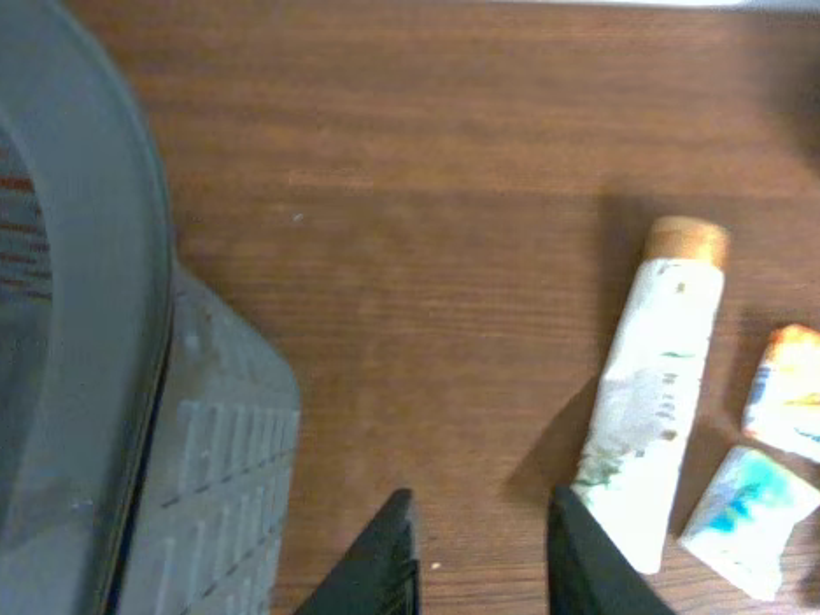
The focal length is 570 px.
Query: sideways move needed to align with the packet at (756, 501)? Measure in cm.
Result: right by 15.7 cm
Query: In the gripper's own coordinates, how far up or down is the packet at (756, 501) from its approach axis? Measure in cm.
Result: down by 16.9 cm
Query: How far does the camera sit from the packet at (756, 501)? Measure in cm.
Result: 32.9 cm
